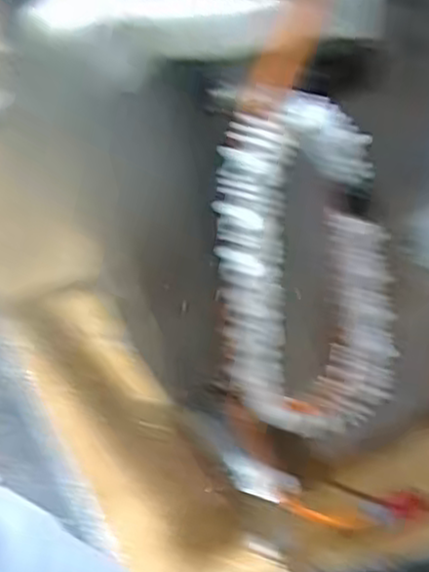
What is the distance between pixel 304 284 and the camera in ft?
3.29

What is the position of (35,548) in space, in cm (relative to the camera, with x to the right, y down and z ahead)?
(-9.1, 13.4, 39.3)

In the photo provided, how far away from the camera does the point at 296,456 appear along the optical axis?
1.69 metres

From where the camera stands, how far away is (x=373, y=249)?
909 millimetres

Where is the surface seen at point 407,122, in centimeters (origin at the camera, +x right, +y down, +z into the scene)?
(32.3, -27.2, 128.3)

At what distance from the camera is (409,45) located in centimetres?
106.1

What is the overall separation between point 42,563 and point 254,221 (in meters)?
0.54

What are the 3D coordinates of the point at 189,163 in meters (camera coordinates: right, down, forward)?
(-0.042, -0.220, 1.432)

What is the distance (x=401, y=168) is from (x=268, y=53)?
528 millimetres

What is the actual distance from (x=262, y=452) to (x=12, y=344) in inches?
36.60

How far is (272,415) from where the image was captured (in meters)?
1.05

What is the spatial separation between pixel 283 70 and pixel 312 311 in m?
0.31

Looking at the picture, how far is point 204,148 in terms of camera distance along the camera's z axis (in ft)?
4.43

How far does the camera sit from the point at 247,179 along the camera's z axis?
85.5 cm

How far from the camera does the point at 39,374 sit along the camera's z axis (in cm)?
217.5

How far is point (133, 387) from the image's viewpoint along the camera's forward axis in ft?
6.43
